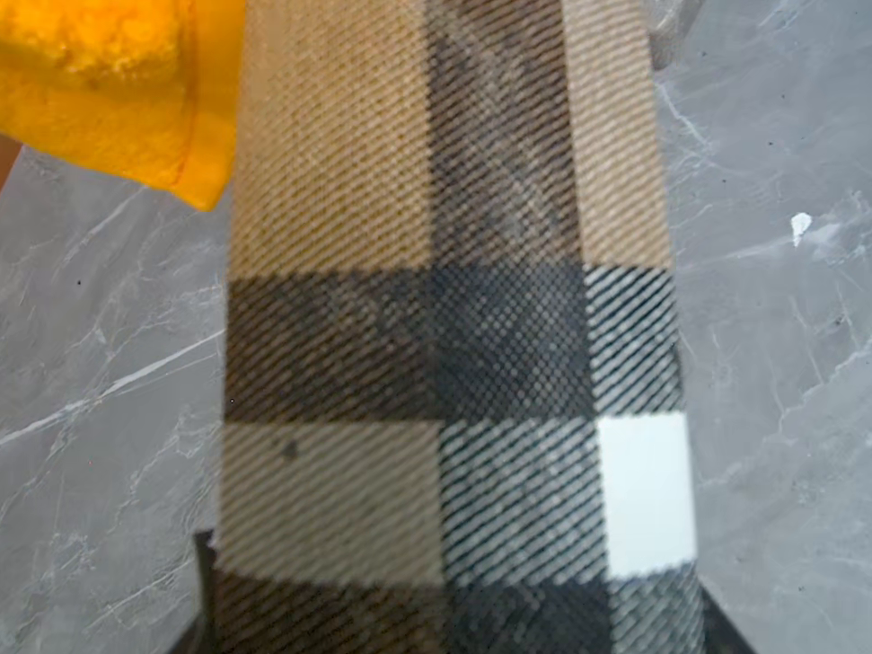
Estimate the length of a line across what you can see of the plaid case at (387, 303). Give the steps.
True size ≈ 5.4 cm
Edges: (225, 306), (673, 299)
Apparent size = √((673 − 225)² + (306 − 299)²) = 448 px
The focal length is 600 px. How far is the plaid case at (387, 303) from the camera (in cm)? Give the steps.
Depth = focal length × true size ÷ apparent size = 600 × 5.4 ÷ 448 = 7.2 cm
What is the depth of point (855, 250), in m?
0.244
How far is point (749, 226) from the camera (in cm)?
26.3
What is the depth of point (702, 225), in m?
0.271
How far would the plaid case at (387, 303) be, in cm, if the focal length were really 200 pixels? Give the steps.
Depth = focal length × true size ÷ apparent size = 200 × 5.4 ÷ 448 = 2.4 cm
